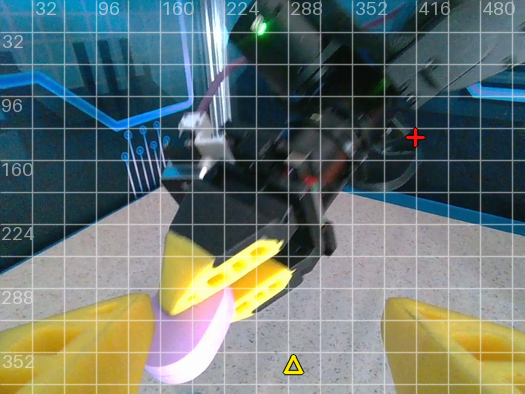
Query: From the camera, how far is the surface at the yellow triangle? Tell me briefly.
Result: About 0.338 meters.
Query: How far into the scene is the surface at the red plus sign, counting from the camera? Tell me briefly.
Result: 0.608 meters from the camera.
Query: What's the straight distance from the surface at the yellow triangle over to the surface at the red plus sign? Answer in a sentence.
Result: I'd say 0.476 meters.
